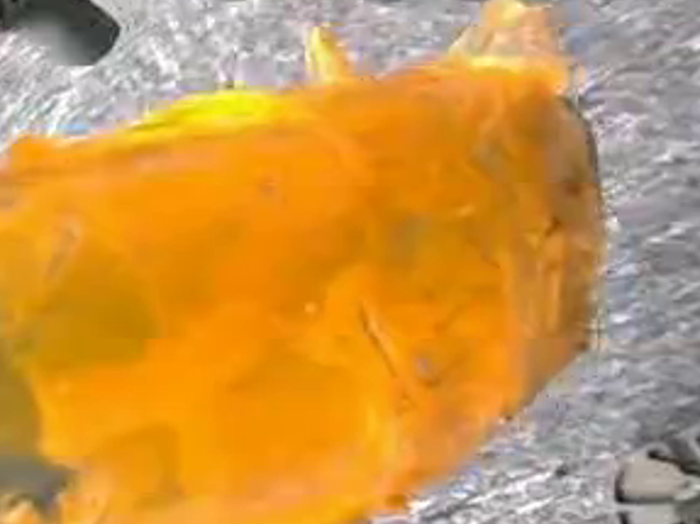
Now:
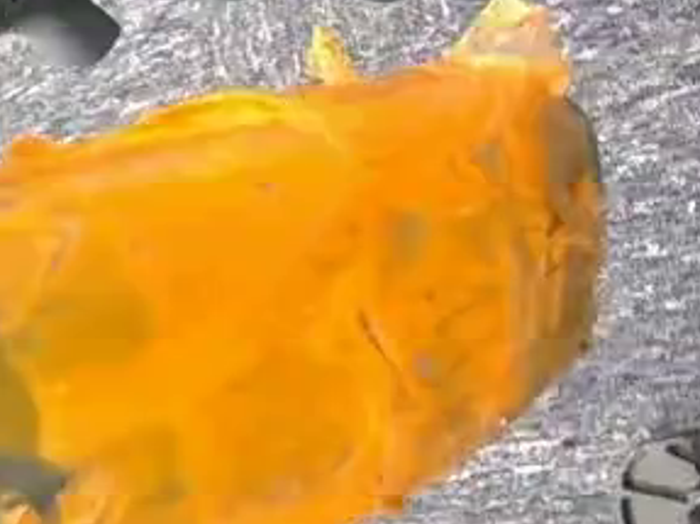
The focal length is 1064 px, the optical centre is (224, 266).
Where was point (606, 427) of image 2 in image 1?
[590, 449]
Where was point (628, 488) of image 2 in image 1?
[622, 502]
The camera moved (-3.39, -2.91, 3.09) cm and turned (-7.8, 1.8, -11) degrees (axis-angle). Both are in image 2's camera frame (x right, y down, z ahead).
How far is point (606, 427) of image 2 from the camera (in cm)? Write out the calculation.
Match in image 1: (590, 449)
Lens distortion: small
Corrected for the turn = (590, 449) rotated by (7.8, -1.8, 11) degrees = (520, 363)
Disparity in x = 520 - 606 = -86 px
Pixels from centre = 520 - 224 = 296 px
Depth = (focal length * move right - pixels from centre * move ahead) / disparity = (1064 * (-3.39) - 296 * 3.09) / (-86) = (-3606.96 - 914.64) / (-86) = -4521.6 / (-86) = 52.6 cm
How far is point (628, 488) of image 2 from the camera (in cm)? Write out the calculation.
Match in image 1: (622, 502)
Lens distortion: small
Corrected for the turn = (622, 502) rotated by (7.8, -1.8, 11) degrees = (539, 418)
Disparity in x = 539 - 628 = -89 px
Pixels from centre = 539 - 224 = 315 px
Depth = (focal length * move right - pixels from centre * move ahead) / disparity = (1064 * (-3.39) - 315 * 3.09) / (-89) = (-3606.96 - 973.35) / (-89) = -4580.31 / (-89) = 51.5 cm
